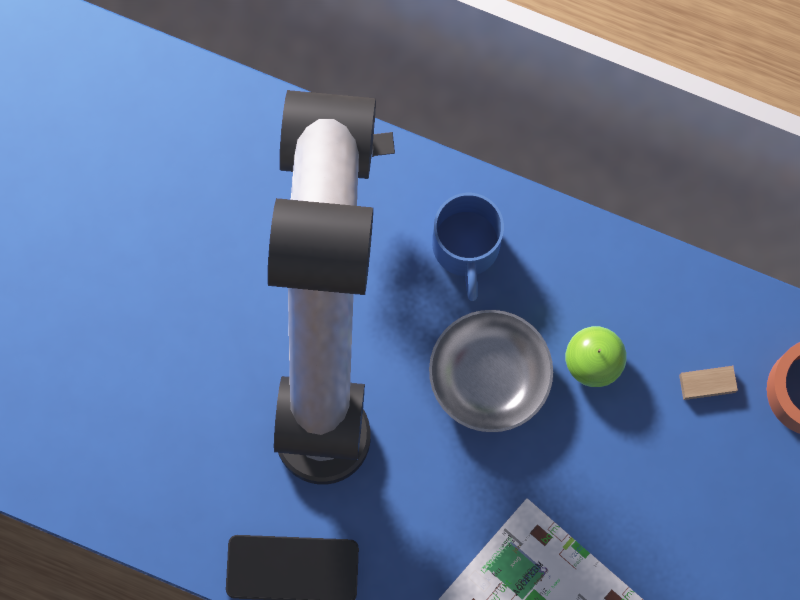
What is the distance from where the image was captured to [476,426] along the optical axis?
2342 millimetres

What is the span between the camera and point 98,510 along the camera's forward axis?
235.1 centimetres

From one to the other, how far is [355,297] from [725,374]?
0.42 meters

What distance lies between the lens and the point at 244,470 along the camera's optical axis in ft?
7.75

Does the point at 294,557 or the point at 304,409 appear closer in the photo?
the point at 304,409

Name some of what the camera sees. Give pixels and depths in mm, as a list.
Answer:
- bowl (491, 371): 2382 mm
- phone (291, 568): 2331 mm

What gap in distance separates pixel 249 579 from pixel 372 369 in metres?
0.27

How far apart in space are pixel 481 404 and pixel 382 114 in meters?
0.61

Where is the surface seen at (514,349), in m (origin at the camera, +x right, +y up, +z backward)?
(0.126, -0.055, -2.385)

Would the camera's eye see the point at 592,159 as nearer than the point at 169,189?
No

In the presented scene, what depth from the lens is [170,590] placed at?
2971mm

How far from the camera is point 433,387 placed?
2.34 metres

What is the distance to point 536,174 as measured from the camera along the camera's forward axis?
2831 mm

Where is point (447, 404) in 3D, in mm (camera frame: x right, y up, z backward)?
(52, -114, -2354)

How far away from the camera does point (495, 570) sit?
7.650 feet

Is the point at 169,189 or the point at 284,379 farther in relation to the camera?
the point at 169,189

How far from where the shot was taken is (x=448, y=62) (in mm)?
2538

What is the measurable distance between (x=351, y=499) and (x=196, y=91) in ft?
1.63
